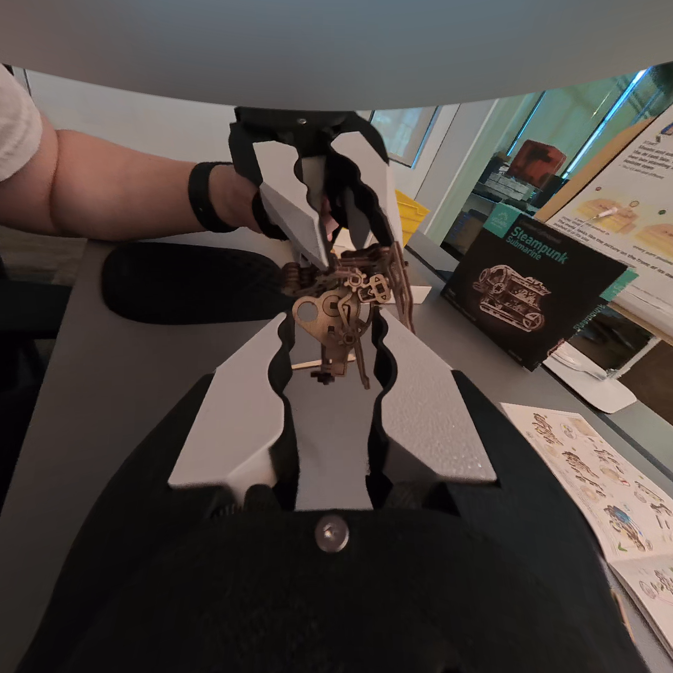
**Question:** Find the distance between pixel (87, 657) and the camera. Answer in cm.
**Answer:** Approximately 3.8 cm.

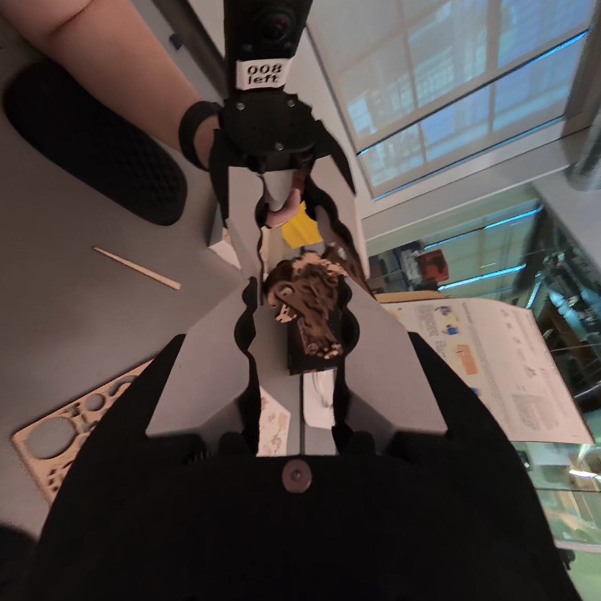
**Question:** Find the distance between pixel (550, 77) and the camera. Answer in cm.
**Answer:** Approximately 238.2 cm.

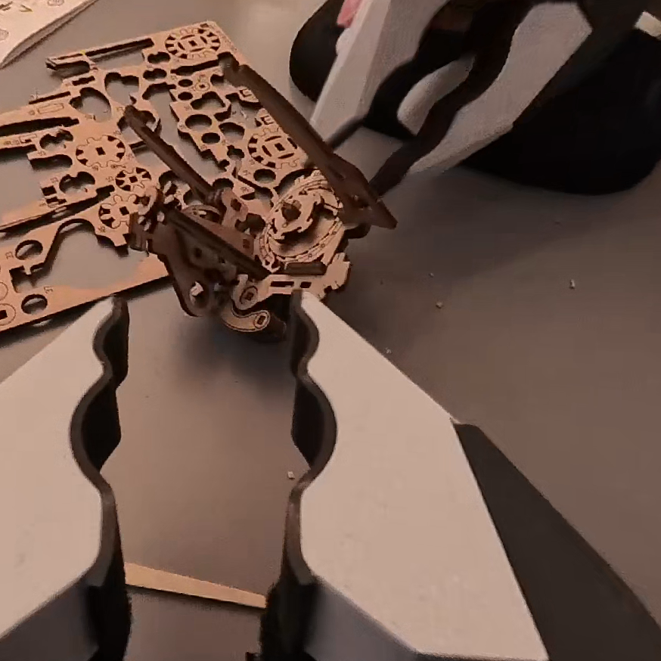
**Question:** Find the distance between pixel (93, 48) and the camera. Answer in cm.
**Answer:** Approximately 32.1 cm.

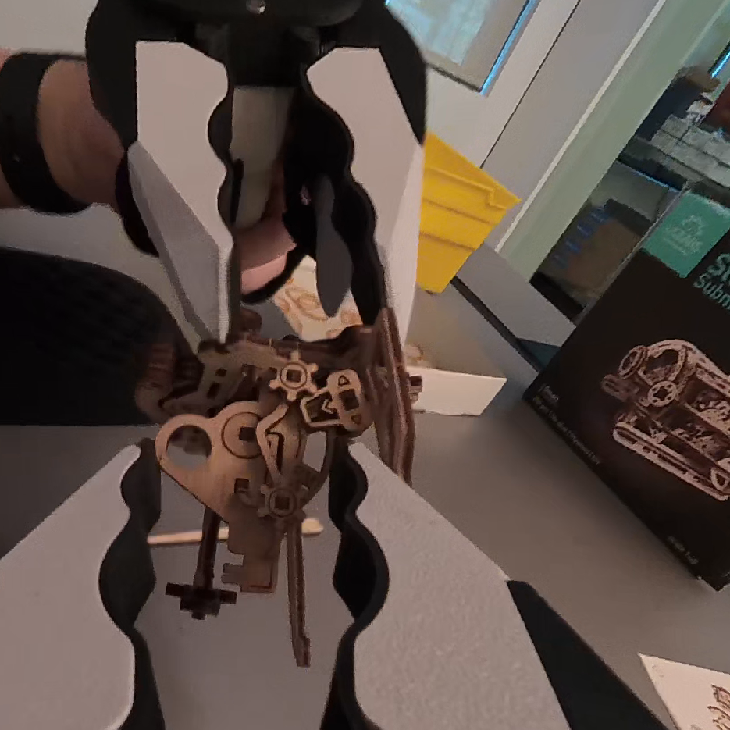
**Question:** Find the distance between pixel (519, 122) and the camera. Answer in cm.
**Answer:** Approximately 368.2 cm.

